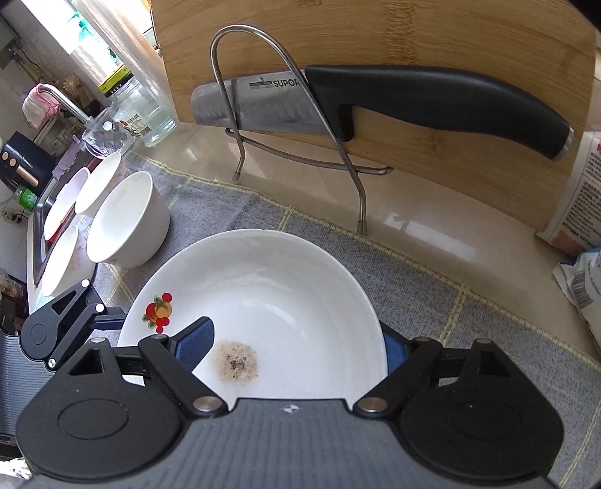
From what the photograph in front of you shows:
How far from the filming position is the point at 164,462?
0.037 m

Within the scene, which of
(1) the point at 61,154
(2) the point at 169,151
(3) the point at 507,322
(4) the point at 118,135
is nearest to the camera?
(3) the point at 507,322

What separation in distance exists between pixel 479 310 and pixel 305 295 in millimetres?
111

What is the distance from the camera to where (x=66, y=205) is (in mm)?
586

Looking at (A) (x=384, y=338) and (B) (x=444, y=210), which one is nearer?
(A) (x=384, y=338)

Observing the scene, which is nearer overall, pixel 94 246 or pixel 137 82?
pixel 94 246

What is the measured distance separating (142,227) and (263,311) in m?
0.154

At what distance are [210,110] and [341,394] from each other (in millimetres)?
245

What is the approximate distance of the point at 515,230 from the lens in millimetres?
152

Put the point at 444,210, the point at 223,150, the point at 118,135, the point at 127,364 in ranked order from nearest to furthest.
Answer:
the point at 127,364
the point at 444,210
the point at 223,150
the point at 118,135

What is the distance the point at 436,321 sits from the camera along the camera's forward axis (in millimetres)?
153

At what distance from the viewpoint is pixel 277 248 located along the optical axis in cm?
15.4

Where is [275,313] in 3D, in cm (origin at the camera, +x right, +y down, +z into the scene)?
(-0.9, 3.2, 15.6)

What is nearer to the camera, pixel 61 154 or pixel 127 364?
pixel 127 364

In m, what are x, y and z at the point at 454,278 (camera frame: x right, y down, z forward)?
(0.106, 0.014, 0.158)

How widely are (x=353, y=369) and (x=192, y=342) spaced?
73 mm

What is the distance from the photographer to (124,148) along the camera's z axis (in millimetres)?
448

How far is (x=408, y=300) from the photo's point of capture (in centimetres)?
16.6

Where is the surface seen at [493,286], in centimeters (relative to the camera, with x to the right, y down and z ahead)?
(13.1, 1.9, 14.5)

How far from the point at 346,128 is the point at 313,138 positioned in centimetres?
3.5

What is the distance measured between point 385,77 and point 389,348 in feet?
0.382

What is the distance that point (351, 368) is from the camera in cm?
12.1

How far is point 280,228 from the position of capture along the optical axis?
0.749ft
